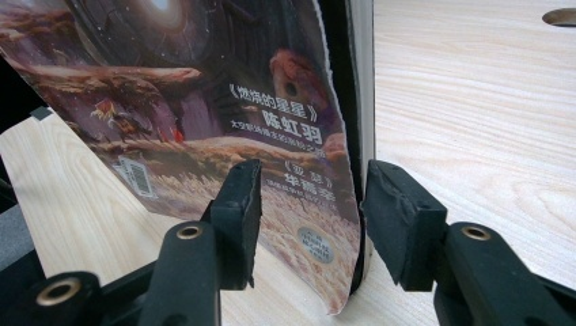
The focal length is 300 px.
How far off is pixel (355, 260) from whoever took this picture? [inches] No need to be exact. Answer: Its depth is about 5 in.
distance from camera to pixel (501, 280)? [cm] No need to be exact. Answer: Close to 5 cm.
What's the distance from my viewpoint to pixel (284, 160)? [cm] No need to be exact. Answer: Looks like 13 cm.
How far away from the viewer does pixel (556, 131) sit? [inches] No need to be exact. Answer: 9 in or so.
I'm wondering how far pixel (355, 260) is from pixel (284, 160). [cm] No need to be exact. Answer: 6 cm or so.
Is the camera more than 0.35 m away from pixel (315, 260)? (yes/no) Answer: no
